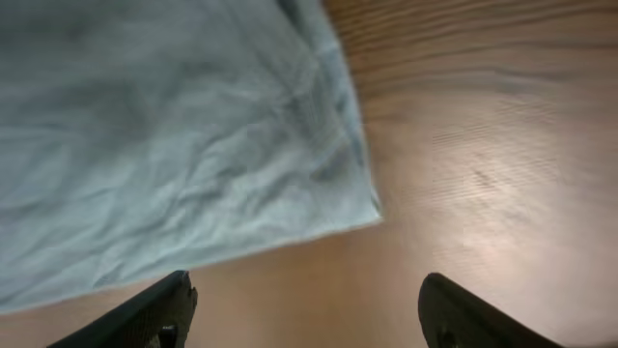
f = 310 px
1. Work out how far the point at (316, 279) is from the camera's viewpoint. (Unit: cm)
15.7 cm, roughly.
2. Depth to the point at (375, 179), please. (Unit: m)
That's 0.129 m.
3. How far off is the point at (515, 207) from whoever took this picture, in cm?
13.1 cm from the camera.
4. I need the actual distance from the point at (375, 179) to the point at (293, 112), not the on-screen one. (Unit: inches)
approx 1.7 in
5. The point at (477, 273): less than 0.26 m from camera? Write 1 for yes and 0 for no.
1
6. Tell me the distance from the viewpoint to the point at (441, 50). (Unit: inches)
4.1 in.
